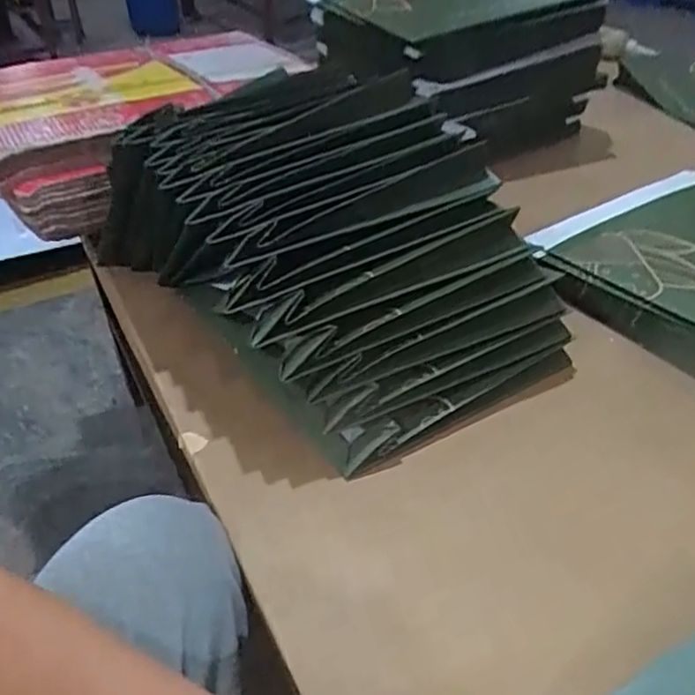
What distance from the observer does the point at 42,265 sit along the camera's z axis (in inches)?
67.36

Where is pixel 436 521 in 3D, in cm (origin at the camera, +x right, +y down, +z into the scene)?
(6.9, 13.6, 52.3)

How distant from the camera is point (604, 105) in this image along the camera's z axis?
1046 mm

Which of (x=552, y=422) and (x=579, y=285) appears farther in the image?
(x=579, y=285)

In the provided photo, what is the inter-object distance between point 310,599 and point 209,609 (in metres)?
0.076

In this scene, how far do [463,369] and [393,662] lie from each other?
240 millimetres

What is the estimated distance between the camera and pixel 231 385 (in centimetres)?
63.7

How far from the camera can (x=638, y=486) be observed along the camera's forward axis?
54.4cm

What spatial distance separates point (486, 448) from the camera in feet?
1.874

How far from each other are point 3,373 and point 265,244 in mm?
1304

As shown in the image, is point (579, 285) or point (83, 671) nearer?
point (83, 671)

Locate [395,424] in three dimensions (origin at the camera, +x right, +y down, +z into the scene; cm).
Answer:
(4.0, 6.4, 55.2)

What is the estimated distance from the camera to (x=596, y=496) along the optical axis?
53.8 centimetres

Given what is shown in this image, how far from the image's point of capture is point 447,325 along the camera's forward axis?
561 mm

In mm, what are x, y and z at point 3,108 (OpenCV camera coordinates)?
(-431, -300, 837)

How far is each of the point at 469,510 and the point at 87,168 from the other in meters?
0.557

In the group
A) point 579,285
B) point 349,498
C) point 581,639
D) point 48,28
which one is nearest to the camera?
point 581,639

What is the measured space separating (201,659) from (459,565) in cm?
19.6

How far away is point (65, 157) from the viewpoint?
74.5cm

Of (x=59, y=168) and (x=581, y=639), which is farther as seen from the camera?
(x=59, y=168)

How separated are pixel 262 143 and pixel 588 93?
0.672 meters

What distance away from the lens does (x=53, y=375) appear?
156.5 centimetres

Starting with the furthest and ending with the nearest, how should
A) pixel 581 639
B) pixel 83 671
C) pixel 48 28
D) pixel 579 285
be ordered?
pixel 48 28, pixel 579 285, pixel 581 639, pixel 83 671
